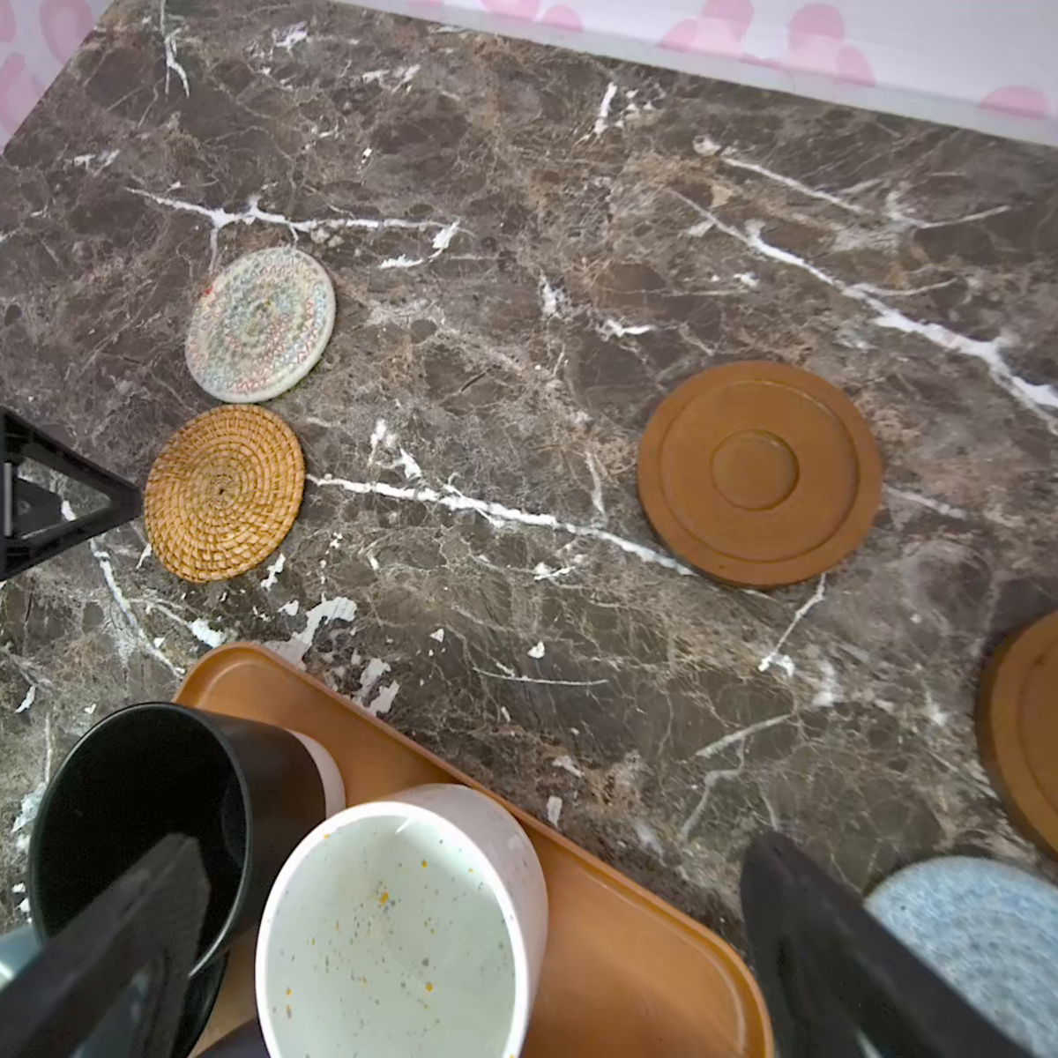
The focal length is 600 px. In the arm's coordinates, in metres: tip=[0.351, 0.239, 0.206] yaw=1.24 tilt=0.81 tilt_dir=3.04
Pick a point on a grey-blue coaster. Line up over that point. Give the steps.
Grey-blue coaster: at (1039, 964)
Going straight down, the gripper lands at: (558, 782)
Error right in the picture: about 0.177 m
Error up in the picture: about -0.058 m
Picture right, in the arm's axes = (cos(yaw), sin(yaw)) = (cos(1.24), sin(1.24)) = (0.325, 0.946)
Picture up, in the arm's axes = (-sin(yaw), cos(yaw)) = (-0.946, 0.325)
Move = error right * picture right + error up * picture up = 0.177 * (0.325, 0.946) + (-0.058) * (-0.946, 0.325) = (0.112, 0.149) m
New position = tip + move = (0.351, 0.239) + (0.112, 0.149) = (0.463, 0.388) m
Length of the move = sqrt(0.112^2 + 0.149^2) = 0.186 m
Lined up already (within 0.02 m)? 0.186 >= 0.02, so no
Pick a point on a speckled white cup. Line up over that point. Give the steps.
Speckled white cup: at (405, 920)
Going straight down, the gripper lands at: (558, 782)
Error right in the picture: about -0.068 m
Error up in the picture: about -0.053 m
Picture right, in the arm's axes = (cos(yaw), sin(yaw)) = (cos(1.24), sin(1.24)) = (0.325, 0.946)
Picture up, in the arm's axes = (-sin(yaw), cos(yaw)) = (-0.946, 0.325)
Move = error right * picture right + error up * picture up = -0.068 * (0.325, 0.946) + (-0.053) * (-0.946, 0.325) = (0.028, -0.082) m
New position = tip + move = (0.351, 0.239) + (0.028, -0.082) = (0.379, 0.157) m
Length of the move = sqrt(0.028^2 + (-0.082)^2) = 0.087 m
Lined up already (within 0.02 m)? 0.087 >= 0.02, so no
